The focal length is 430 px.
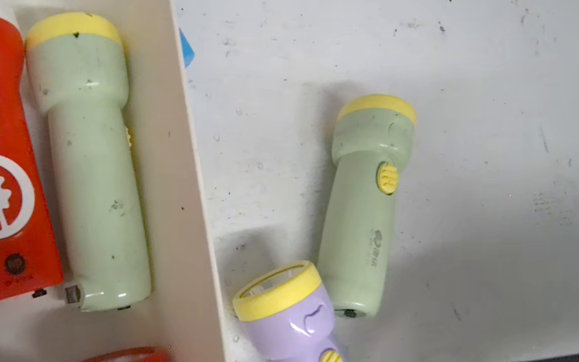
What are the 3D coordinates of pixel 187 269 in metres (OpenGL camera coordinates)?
(-0.038, -0.031, -0.156)

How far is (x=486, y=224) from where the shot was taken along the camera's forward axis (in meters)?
0.373

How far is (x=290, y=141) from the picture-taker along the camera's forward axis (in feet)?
0.947

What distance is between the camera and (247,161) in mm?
265

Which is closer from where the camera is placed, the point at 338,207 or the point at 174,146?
the point at 174,146

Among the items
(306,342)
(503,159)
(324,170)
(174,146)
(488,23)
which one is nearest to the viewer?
(174,146)

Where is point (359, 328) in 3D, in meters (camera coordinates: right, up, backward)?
(0.041, -0.086, -0.276)

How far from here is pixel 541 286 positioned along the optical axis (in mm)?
388

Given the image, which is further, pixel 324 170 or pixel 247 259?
pixel 324 170

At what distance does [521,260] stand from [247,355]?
0.827 ft

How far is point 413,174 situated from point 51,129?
25.4 centimetres

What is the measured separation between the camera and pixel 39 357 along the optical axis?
16.2 centimetres

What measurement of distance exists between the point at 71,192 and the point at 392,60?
0.273 m

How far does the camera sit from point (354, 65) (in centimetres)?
34.3

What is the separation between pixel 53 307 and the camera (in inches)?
6.76

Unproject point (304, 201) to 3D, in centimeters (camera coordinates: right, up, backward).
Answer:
(0.7, -1.3, -28.1)

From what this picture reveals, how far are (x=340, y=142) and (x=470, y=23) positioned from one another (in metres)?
0.221

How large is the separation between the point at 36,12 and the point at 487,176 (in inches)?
13.46

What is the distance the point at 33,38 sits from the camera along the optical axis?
0.173 meters

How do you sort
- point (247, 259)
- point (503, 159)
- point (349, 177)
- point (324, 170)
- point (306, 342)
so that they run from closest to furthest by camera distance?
1. point (306, 342)
2. point (247, 259)
3. point (349, 177)
4. point (324, 170)
5. point (503, 159)

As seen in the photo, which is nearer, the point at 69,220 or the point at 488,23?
the point at 69,220

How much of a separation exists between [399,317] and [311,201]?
92mm

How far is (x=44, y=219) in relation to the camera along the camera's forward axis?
0.517 ft
